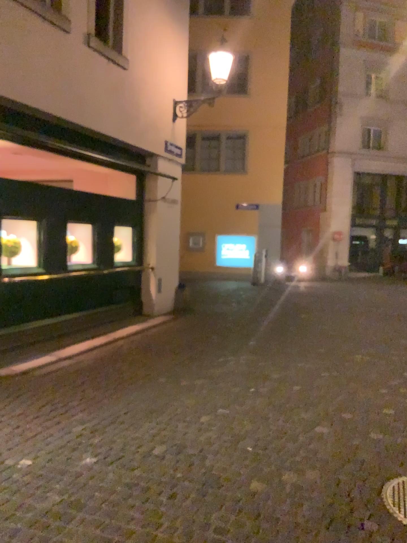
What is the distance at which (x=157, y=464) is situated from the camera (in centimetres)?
307

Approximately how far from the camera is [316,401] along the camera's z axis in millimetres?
4281

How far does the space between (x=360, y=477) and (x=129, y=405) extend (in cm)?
209

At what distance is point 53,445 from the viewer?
337 centimetres

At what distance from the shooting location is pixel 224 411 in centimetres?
402

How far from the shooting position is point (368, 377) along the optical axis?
16.2ft

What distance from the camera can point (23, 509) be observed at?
2.59m

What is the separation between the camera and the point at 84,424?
3760 mm

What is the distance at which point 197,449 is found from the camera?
3283 mm

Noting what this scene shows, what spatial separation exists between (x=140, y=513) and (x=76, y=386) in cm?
238

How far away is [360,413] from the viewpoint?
4.00 metres

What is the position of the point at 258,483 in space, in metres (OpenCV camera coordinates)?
(0.35, 1.35, 2.84)

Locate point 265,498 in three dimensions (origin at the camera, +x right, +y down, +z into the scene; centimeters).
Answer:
(37, 137, 269)

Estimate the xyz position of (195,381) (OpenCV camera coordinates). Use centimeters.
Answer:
(-8, 124, 487)
